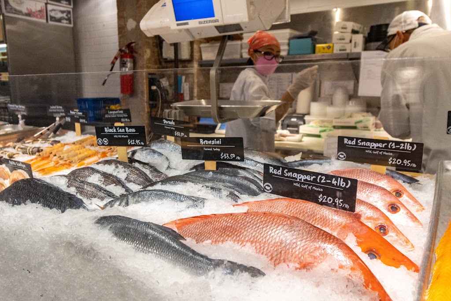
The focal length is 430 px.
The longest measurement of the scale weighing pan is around 0.42 metres.
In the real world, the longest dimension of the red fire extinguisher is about 0.44 metres.
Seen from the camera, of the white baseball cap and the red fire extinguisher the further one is the red fire extinguisher.
